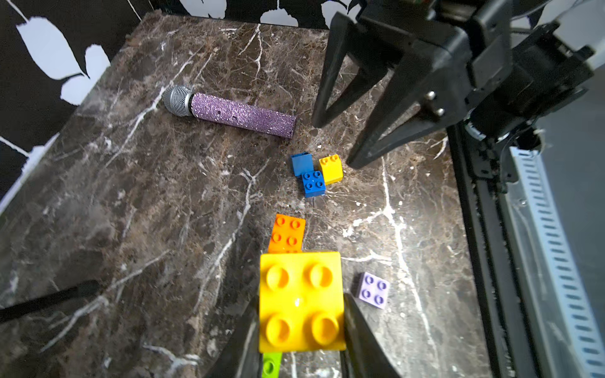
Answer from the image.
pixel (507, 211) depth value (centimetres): 32.4
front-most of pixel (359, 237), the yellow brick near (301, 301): yellow brick near (301, 301)
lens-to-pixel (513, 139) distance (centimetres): 36.8
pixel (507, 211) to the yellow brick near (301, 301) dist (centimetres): 40.3
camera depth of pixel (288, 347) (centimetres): 7.5
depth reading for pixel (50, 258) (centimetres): 30.0
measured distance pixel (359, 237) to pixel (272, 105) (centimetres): 27.9
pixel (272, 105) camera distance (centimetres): 41.7
